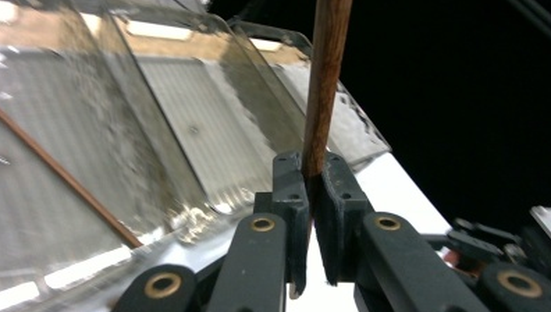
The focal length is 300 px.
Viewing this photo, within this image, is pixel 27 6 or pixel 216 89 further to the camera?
pixel 216 89

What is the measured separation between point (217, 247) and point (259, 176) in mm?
112

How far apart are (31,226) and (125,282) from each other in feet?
0.262

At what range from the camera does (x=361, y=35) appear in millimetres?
1213

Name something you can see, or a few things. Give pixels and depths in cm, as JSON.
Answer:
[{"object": "brown shaft", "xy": [323, 71], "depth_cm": 7.3}]

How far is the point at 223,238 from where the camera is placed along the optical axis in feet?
1.005

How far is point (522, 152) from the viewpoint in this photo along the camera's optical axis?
0.937 meters

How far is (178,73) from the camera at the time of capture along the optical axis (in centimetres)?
41.4

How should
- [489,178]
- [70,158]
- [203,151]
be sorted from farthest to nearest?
1. [489,178]
2. [203,151]
3. [70,158]

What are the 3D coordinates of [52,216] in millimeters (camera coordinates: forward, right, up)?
(236, -173, -47)

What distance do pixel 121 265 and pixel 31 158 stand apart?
0.145 m

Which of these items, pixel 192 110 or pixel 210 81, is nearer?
pixel 192 110

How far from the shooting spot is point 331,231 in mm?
80

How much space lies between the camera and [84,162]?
273 millimetres

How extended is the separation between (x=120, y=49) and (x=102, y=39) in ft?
0.117

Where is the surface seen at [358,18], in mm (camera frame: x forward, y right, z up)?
(1205, 334, 553)

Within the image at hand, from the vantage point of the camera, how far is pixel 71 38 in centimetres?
29.8

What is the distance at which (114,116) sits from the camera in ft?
0.870
